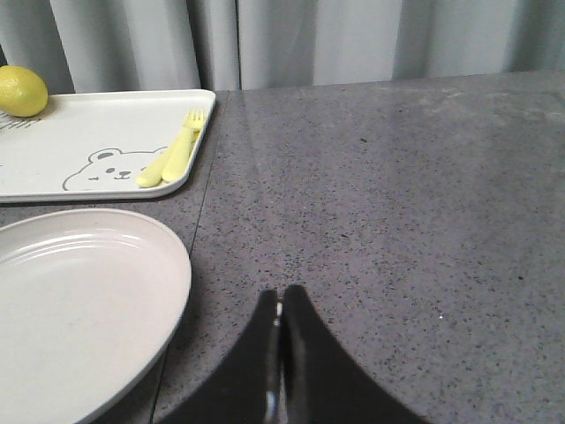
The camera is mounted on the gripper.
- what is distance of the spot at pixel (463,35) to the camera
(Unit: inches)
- 25.7 inches
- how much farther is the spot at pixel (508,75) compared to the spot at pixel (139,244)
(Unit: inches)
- 12.4 inches
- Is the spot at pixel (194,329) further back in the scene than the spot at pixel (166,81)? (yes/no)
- no
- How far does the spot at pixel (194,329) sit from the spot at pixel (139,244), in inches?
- 3.7 inches
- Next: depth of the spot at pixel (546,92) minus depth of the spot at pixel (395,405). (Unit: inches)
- 20.9 inches
